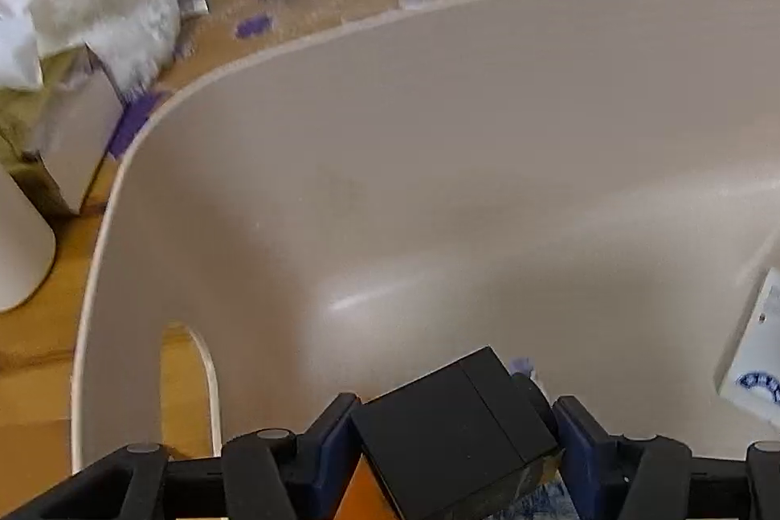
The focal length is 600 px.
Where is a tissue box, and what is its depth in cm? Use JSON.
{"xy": [33, 118], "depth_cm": 26.5}
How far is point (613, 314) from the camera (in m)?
0.231
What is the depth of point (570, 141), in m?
0.222
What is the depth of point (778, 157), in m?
0.251
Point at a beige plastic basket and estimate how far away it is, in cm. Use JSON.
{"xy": [539, 14], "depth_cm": 17.8}
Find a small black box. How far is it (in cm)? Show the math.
Position in the image: (459, 444)
Edges: (427, 375), (498, 511)
Size in pixels = sqrt((498 - 427)**2 + (511 - 375)**2) = 153 px
Actual size ~ 3.5 cm
Depth = focal length * actual size / size in pixels = 600 * 3.5 / 153 = 13.7 cm
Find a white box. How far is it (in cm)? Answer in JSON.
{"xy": [776, 351], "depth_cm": 20.0}
